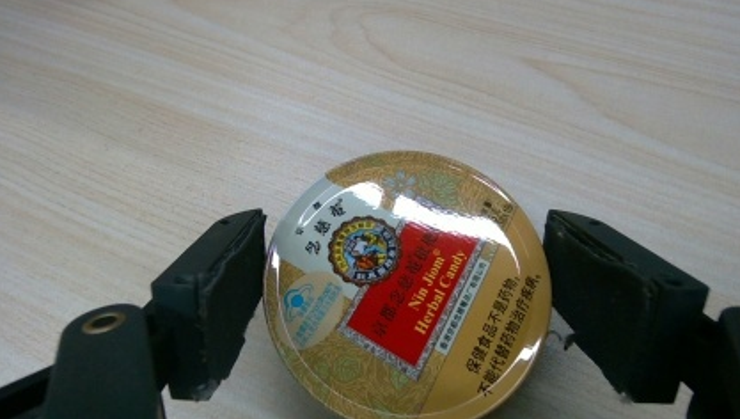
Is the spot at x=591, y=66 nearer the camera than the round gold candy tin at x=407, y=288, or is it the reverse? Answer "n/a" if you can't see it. The round gold candy tin at x=407, y=288
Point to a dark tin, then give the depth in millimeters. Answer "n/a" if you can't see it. n/a
